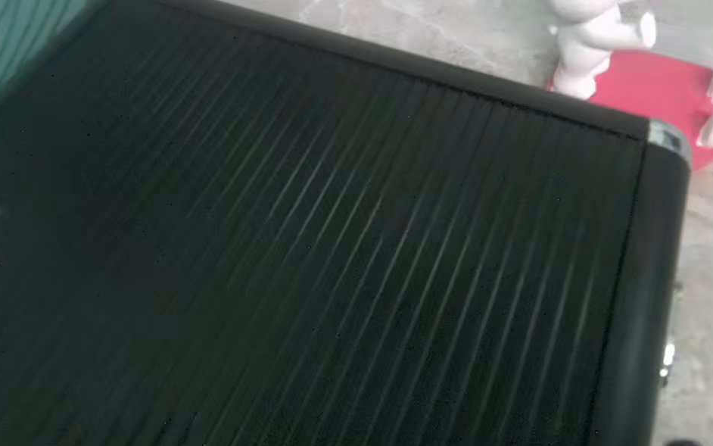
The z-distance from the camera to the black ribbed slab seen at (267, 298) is 13 centimeters.
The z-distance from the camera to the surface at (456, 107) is 15 centimeters.
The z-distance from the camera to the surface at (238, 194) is 15 centimeters.
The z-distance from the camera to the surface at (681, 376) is 16 centimeters.
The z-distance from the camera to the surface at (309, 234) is 14 centimeters.
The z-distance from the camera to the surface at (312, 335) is 12 centimeters.
